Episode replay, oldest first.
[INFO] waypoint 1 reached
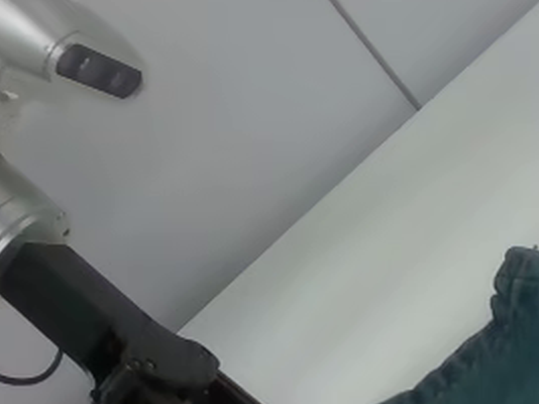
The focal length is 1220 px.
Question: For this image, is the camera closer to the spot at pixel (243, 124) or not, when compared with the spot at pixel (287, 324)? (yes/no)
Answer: no

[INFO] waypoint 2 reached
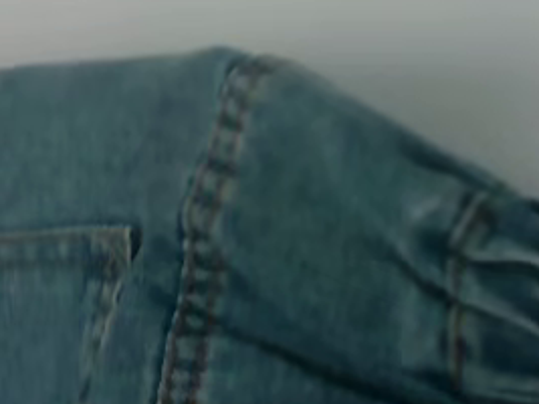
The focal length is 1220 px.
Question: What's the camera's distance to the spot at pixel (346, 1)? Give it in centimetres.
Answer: Looks like 30.1 cm.

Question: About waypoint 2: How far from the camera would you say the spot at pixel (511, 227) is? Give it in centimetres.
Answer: Maybe 19.7 cm.

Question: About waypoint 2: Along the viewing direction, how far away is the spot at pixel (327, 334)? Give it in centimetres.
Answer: 21.1 cm.

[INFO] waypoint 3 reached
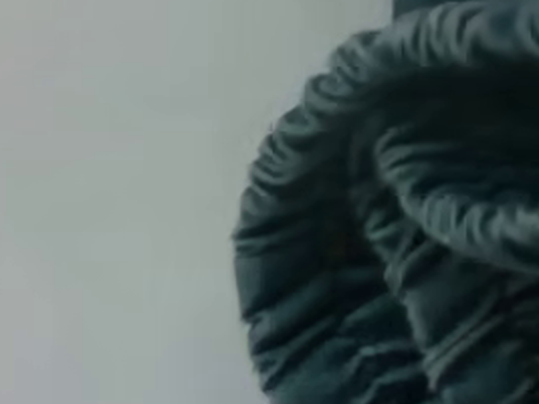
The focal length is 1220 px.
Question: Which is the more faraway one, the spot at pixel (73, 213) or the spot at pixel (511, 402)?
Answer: The spot at pixel (73, 213) is the farther one.

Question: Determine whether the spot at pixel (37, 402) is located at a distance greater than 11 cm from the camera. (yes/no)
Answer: yes

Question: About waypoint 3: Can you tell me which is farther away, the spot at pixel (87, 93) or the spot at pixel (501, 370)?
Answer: The spot at pixel (87, 93) is the more distant one.

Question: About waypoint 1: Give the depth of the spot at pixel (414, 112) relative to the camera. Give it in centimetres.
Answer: About 87.4 cm from the camera.

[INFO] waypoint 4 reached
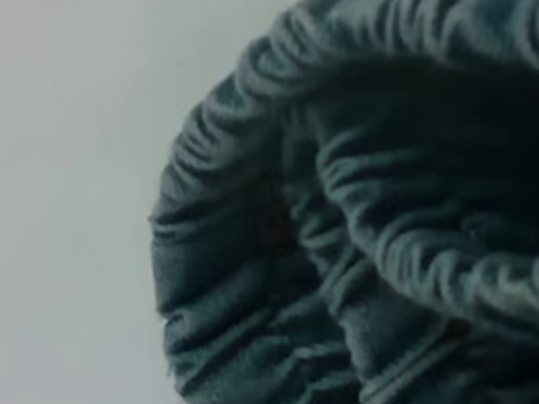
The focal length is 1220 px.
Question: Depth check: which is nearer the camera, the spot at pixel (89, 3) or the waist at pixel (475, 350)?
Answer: The waist at pixel (475, 350) sits closer.

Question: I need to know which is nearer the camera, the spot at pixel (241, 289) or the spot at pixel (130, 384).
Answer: It looks like the spot at pixel (241, 289) is nearer.

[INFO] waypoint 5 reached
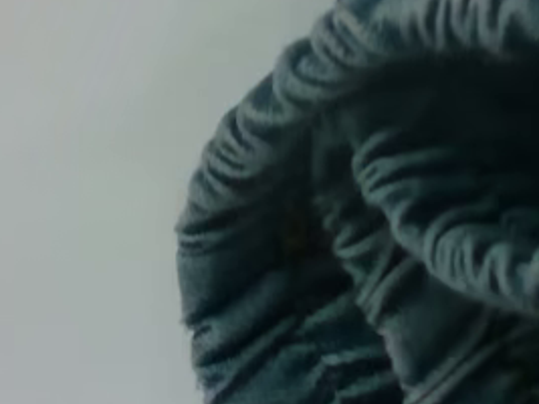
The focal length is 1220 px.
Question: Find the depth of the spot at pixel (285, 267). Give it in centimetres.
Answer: The depth is 18.2 cm.

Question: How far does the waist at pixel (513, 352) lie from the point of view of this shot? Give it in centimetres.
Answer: It's 17.1 cm away.

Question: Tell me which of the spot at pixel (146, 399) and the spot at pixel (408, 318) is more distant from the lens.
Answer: Farther: the spot at pixel (146, 399)

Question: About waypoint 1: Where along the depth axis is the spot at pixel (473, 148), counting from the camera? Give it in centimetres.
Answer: About 74.1 cm from the camera.

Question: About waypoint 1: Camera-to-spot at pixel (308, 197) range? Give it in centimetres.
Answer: 86.5 cm from the camera.

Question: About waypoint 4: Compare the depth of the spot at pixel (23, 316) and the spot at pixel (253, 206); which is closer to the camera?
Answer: Closer: the spot at pixel (253, 206)

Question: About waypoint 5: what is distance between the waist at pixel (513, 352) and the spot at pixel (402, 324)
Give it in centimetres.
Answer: Roughly 1.6 cm in a straight line.

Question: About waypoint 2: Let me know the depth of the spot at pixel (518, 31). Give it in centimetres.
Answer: Approximately 27.4 cm.

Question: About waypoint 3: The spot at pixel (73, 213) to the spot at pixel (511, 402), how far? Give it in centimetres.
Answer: They're about 9.8 cm apart.

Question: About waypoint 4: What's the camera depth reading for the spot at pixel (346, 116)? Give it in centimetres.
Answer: Looks like 16.1 cm.

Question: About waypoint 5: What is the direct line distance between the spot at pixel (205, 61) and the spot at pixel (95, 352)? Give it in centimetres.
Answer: Somewhere around 5.6 cm.

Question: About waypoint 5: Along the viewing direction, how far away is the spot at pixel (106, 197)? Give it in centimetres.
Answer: About 21.7 cm from the camera.

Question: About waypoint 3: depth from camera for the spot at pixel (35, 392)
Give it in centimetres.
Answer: 24.2 cm, roughly.

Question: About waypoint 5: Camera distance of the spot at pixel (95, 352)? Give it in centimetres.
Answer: It's roughly 21.2 cm from the lens.

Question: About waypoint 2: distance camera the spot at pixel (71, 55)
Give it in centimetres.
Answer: Roughly 34.4 cm.

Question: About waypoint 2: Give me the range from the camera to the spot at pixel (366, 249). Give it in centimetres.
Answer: I'd estimate 21.1 cm.

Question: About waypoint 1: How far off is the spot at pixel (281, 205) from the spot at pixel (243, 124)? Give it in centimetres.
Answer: roughly 6.5 cm

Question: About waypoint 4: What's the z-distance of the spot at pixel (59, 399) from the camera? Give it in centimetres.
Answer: Roughly 20.8 cm from the viewpoint.

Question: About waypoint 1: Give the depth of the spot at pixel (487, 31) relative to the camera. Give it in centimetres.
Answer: Close to 87.6 cm.

